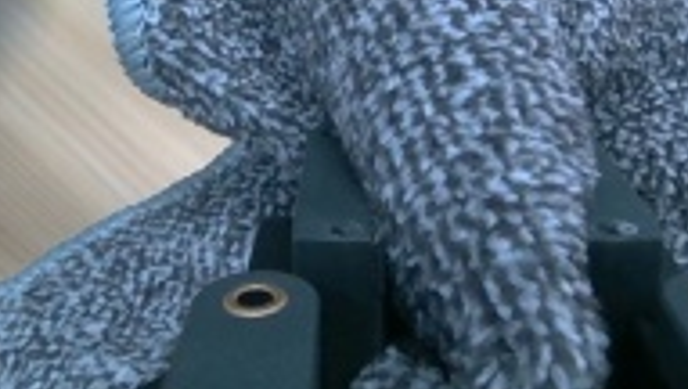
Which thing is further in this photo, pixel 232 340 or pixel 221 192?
pixel 221 192

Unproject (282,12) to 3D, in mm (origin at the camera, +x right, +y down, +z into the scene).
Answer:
(-8, -24, 102)

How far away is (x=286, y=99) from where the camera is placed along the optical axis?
3.94 inches

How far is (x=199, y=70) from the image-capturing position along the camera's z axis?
0.343ft

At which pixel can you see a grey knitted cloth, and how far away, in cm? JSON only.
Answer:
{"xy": [556, 113], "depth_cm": 8.2}

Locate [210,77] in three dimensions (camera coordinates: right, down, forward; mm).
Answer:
(-18, -16, 104)

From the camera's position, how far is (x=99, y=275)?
0.324ft

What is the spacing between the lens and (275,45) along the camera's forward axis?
4.05 inches

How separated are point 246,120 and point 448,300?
4.0 cm

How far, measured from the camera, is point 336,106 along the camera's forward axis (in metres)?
0.091

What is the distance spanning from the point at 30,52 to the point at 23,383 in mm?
200

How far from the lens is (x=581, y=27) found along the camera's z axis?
11.4 centimetres

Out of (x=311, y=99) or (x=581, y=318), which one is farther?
(x=311, y=99)

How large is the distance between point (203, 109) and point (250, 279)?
37 mm

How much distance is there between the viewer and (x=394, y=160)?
0.268ft

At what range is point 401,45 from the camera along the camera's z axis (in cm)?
8.7

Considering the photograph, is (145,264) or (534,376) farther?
(145,264)

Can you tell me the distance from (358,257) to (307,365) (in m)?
0.016
